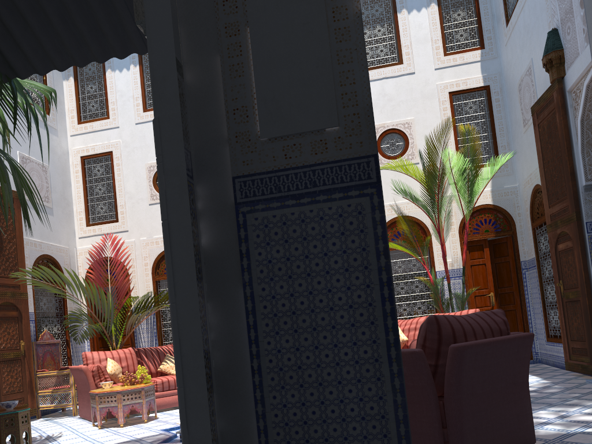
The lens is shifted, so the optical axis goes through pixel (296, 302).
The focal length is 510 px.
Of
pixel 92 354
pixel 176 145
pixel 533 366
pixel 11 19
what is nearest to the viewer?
pixel 176 145

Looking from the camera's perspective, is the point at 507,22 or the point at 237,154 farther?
the point at 507,22

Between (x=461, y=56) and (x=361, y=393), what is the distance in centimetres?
583

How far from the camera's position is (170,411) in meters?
5.15

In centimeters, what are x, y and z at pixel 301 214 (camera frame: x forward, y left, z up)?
(162, -2, 28)

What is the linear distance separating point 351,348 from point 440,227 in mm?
3966

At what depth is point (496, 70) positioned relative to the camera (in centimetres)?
601

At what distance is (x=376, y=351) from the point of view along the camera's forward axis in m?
1.56

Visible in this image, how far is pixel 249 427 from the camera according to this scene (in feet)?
5.37

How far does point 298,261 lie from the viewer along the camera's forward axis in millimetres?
1616

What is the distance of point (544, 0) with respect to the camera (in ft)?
14.7

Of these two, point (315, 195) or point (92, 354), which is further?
point (92, 354)

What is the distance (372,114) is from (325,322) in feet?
2.20

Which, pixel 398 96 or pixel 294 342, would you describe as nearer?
pixel 294 342

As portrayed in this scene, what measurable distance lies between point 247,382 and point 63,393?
5205mm

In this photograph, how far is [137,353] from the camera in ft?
18.3

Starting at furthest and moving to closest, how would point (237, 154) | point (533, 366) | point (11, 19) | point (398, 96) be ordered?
point (398, 96), point (533, 366), point (11, 19), point (237, 154)

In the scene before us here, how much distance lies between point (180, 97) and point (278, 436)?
1141 mm

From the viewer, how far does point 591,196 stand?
4.13 meters

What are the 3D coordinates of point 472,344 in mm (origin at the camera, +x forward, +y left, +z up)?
(2097, -729, -175)

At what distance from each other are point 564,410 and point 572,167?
2.13 meters

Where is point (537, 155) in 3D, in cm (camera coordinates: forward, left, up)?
(474, -226, 137)

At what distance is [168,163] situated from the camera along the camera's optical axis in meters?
1.40
